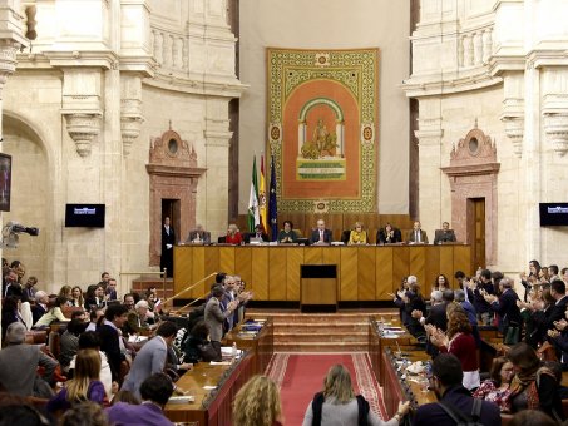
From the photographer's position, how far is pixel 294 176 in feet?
74.5

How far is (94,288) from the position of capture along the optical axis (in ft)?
45.1

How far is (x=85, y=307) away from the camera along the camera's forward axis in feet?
45.1

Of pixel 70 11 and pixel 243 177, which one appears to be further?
pixel 243 177

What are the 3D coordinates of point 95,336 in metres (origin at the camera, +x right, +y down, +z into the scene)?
(-1.37, 0.90, 7.17)

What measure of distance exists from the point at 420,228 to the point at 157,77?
20.6ft

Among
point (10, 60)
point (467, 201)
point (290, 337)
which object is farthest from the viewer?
point (467, 201)

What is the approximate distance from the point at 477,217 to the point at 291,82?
5529 millimetres

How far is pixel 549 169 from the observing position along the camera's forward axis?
56.4ft

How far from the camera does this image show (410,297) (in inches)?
549

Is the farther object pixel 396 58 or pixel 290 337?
pixel 396 58

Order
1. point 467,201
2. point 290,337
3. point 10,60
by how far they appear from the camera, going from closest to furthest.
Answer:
1. point 10,60
2. point 290,337
3. point 467,201

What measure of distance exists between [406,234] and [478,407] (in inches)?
659

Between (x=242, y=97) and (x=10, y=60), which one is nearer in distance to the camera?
(x=10, y=60)

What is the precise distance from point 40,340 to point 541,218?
944cm

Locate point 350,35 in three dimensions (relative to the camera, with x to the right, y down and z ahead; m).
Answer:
(1.54, -4.11, 22.64)

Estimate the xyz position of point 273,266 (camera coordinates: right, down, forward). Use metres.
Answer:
(-0.19, 0.99, 18.23)

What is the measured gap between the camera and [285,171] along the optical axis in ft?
74.5

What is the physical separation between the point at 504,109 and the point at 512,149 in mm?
1056

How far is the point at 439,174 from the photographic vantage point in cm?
2120

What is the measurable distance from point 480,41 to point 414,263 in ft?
16.7

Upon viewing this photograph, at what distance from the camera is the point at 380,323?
14417 mm

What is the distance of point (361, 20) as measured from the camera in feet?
74.1
